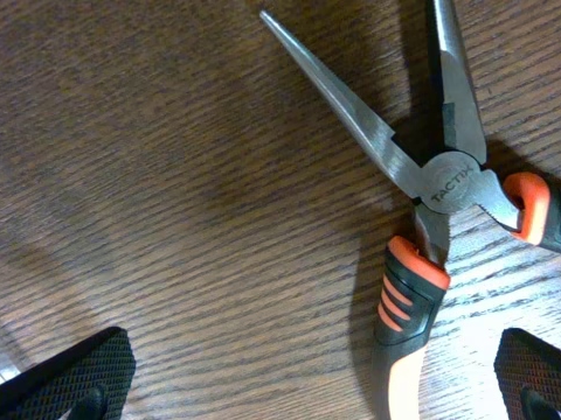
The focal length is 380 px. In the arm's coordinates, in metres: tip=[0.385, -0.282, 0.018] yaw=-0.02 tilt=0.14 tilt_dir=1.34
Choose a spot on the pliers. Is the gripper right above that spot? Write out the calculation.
Pliers: pixel (547, 219)
Spot straight below the gripper: (309, 296)
Gap right in the picture ≈ 0.058 m
Gap up in the picture ≈ 0.031 m
Picture right, in the arm's axes = (cos(yaw), sin(yaw)) = (cos(-0.02), sin(-0.02)) = (1.000, -0.020)
Picture up, in the arm's axes = (-sin(yaw), cos(yaw)) = (0.020, 1.000)
Move = gap right · picture right + gap up · picture up = 0.058 · (1.000, -0.020) + 0.031 · (0.020, 1.000) = (0.059, 0.030) m
Target = tip + move = (0.385, -0.282) + (0.059, 0.030) = (0.444, -0.252) m
Distance to move = √(0.059² + 0.030²) = 0.066 m
Lined up (within 0.02 m)? 0.066 ≥ 0.02, so no
